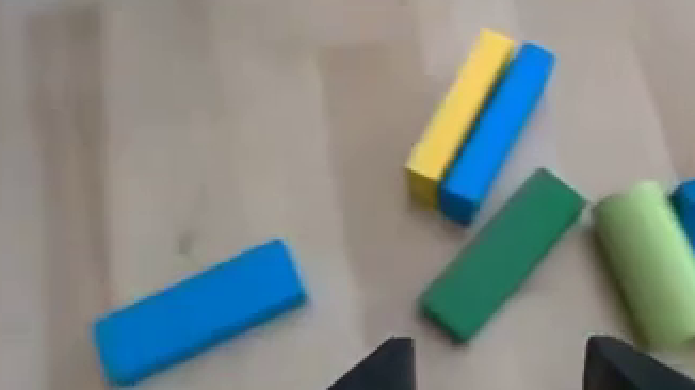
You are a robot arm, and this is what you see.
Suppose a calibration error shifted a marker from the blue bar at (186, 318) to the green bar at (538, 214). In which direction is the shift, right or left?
right
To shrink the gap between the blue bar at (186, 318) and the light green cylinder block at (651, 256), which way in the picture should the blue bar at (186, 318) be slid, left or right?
right
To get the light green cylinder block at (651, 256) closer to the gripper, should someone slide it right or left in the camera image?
left
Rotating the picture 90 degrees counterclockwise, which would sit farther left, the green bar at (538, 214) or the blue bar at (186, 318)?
the green bar
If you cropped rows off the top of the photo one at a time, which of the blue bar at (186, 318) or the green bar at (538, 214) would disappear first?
the green bar
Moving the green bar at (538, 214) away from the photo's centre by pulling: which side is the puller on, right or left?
right
